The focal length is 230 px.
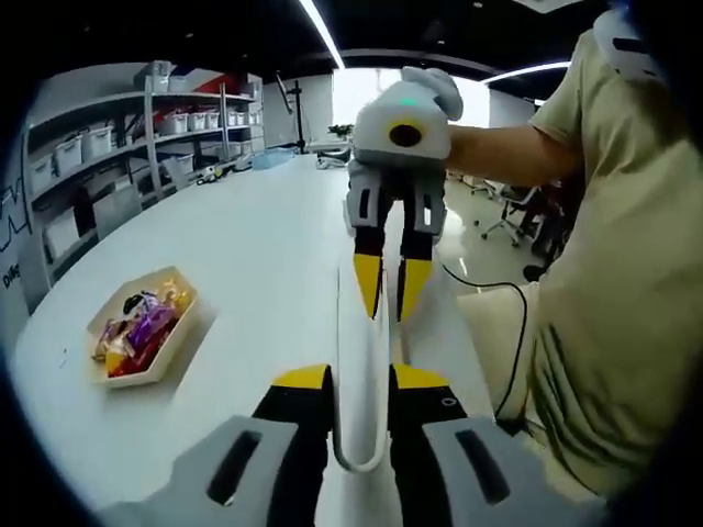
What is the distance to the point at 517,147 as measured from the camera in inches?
8.51

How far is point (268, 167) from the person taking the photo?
1.134m

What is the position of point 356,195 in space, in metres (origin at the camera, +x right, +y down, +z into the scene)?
(0.000, -0.053, 0.177)

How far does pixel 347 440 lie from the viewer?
5.12 inches

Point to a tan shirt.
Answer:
(615, 286)

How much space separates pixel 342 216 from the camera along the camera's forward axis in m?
0.461

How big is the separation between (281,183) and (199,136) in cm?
291.6

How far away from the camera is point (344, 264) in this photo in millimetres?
313

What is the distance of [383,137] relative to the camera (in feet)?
0.442

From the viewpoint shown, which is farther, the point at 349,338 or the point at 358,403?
the point at 349,338

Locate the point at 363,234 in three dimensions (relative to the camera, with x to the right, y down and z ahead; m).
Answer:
(0.005, -0.022, 0.173)

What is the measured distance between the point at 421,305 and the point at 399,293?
81 millimetres

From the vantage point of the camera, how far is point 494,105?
385.7 cm

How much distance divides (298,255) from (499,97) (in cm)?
631.0

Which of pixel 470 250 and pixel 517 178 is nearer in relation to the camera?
pixel 517 178

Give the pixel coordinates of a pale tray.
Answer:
(165, 357)

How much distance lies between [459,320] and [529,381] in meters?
0.153

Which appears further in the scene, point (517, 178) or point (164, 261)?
point (164, 261)

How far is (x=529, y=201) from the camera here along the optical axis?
166.7cm
